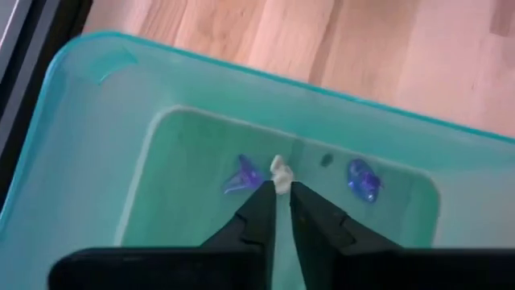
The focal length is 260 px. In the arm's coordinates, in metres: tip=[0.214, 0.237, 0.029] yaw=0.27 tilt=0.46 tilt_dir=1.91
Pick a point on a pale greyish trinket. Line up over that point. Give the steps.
Pale greyish trinket: pixel (279, 172)
Spot straight below the gripper: (280, 188)
Gap right in the picture ≈ -0.001 m
Gap up in the picture ≈ 0.009 m
Picture right, in the arm's axes = (cos(yaw), sin(yaw)) = (cos(0.27), sin(0.27)) = (0.964, 0.267)
Picture up, in the arm's axes = (-sin(yaw), cos(yaw)) = (-0.267, 0.964)
Move = gap right · picture right + gap up · picture up = -0.001 · (0.964, 0.267) + 0.009 · (-0.267, 0.964) = (-0.003, 0.008) m
Target = tip + move = (0.214, 0.237) + (-0.003, 0.008) = (0.211, 0.245) m
Length of the move = √((-0.003)² + 0.008²) = 0.009 m
Lined up already (within 0.02 m)? 0.009 < 0.02, so yes
